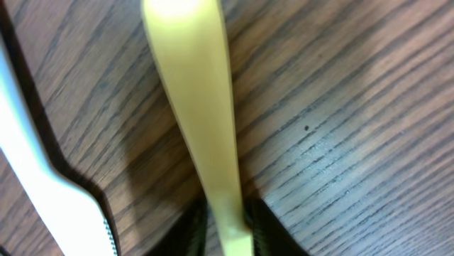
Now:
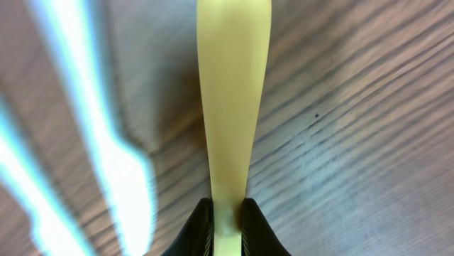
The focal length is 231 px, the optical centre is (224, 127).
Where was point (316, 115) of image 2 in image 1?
[306, 127]
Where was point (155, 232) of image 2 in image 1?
out of view
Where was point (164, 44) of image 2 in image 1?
[97, 52]
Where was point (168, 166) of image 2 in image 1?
[126, 203]
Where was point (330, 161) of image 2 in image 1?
[330, 183]
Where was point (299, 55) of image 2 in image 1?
[274, 52]
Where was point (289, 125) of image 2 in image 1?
[271, 143]
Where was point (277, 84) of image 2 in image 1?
[251, 92]
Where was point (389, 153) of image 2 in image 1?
[406, 168]
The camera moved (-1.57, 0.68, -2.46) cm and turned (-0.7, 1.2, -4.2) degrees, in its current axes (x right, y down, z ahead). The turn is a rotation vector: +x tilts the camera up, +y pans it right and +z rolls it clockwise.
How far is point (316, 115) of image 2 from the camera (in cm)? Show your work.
Match in image 1: (306, 127)
Lens distortion: small
Without the rotation = (306, 127) rotated by (0.7, -1.2, 4.2) degrees = (300, 130)
Parallax in x = 300 - 316 = -16 px
Pixels from centre = 300 - 224 = 76 px
Depth = (focal length × move right - pixels from centre × move ahead) / parallax = (231 × (-1.57) - 76 × (-2.46)) / (-16) = (-362.67 - (-186.96)) / (-16) = -175.71 / (-16) = 11.0 cm
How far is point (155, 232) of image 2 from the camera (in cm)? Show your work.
Match in image 1: out of view, so can't triangulate
Depth by eye ≈ 13.5 cm
